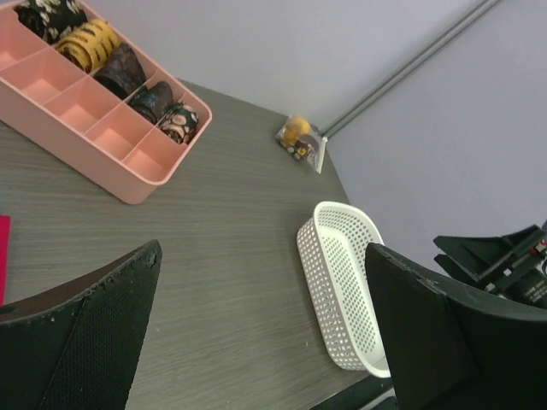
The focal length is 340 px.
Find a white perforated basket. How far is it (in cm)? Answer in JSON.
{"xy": [333, 239], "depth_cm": 82.4}
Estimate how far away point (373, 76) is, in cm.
94.4
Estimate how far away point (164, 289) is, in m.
0.489
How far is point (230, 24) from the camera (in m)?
0.671
